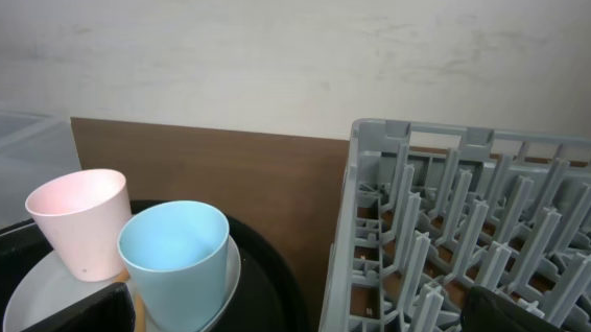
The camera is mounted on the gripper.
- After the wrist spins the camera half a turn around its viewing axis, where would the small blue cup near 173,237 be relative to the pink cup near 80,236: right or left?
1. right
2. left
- 2
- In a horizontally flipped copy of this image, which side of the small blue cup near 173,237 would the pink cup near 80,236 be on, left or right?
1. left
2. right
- 2
